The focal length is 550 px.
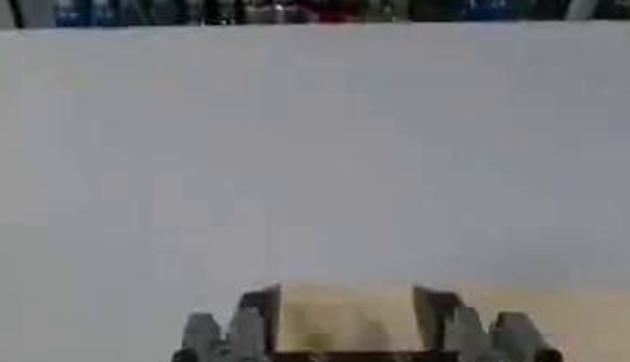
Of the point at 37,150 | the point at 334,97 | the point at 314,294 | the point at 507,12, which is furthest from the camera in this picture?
the point at 507,12

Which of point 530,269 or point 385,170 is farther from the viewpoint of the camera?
point 385,170

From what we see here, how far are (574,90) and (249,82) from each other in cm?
29.1

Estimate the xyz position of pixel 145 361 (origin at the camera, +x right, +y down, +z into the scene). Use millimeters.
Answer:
(-78, 83, 256)

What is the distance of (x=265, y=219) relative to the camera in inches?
13.34

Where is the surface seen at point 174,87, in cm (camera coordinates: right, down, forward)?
(-11.8, -7.8, 45.9)

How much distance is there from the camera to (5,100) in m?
0.43

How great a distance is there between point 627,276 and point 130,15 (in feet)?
3.92

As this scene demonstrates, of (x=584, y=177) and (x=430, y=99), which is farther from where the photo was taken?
(x=430, y=99)

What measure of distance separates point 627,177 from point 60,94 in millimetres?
439

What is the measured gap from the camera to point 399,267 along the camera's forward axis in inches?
12.22

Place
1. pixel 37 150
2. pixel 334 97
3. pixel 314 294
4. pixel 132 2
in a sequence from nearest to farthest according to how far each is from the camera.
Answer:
pixel 314 294 → pixel 37 150 → pixel 334 97 → pixel 132 2

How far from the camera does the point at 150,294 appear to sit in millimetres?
287

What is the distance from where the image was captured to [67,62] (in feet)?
1.60

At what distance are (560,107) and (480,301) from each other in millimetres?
247

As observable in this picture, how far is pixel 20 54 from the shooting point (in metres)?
0.50

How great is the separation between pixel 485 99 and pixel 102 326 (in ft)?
1.15

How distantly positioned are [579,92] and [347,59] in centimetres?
21.1

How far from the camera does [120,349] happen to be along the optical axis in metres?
0.26

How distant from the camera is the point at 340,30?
56.6 cm

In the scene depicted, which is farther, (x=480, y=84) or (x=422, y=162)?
(x=480, y=84)

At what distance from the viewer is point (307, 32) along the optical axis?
55.6 centimetres

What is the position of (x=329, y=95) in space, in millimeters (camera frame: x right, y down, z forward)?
(12, -72, 462)
